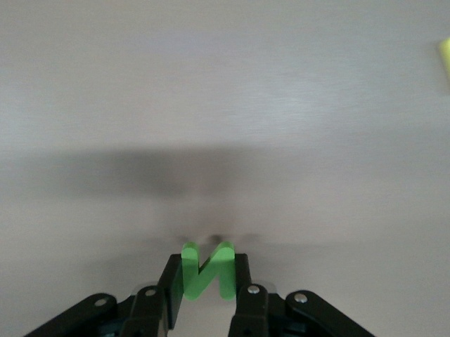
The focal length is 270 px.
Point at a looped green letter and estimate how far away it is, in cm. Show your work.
Location: (197, 277)
Edge pixels: (183, 271), (235, 270)
Size in pixels = sqrt((235 - 183)^2 + (271 - 270)^2) = 52 px
Real size ≈ 2.8 cm
Distance = focal length * real size / size in pixels = 270 * 2.8 / 52 = 14.5 cm
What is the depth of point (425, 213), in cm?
16.9
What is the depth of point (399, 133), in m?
0.164
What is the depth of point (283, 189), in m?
0.167
